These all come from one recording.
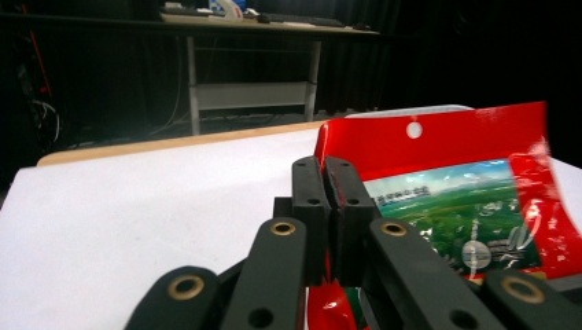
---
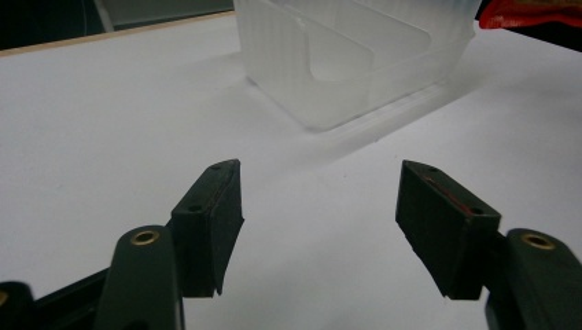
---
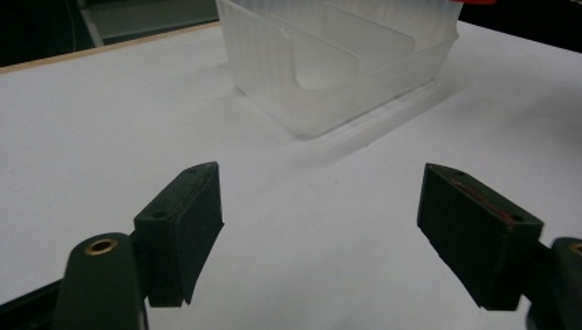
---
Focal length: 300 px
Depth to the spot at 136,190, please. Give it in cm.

21.3 centimeters.

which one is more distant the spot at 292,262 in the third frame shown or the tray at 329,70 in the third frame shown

The tray at 329,70 in the third frame shown.

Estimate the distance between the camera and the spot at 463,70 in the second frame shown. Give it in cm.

36.6 centimeters.

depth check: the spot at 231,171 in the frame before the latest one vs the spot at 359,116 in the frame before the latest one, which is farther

The spot at 359,116 in the frame before the latest one.

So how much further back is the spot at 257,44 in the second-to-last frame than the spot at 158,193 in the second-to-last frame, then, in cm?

5.8 centimeters.

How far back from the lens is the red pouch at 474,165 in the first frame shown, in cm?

17.0 centimeters.

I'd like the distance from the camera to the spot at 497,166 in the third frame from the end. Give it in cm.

17.0 centimeters.

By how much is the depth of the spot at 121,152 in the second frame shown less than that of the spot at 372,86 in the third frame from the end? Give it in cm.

233.9 centimeters.

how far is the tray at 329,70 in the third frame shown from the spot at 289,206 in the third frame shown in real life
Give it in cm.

13.6 centimeters.

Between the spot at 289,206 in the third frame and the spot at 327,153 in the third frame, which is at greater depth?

The spot at 327,153 in the third frame.

